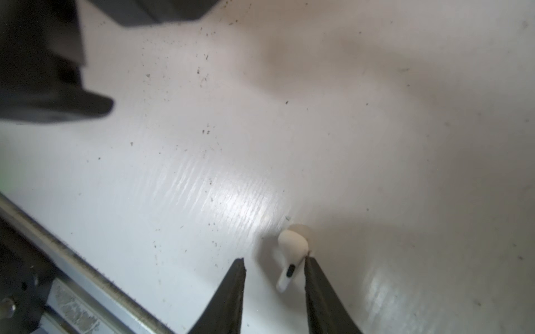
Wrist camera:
If the loose white earbud @ (292, 248) were turned to face away from the metal rail @ (87, 271), which way would it face in the image, left or right? Answer: Right.
If this photo were rotated 90 degrees counterclockwise, would the metal rail @ (87, 271) end up below or above the loose white earbud @ (292, 248)? Answer: Below.
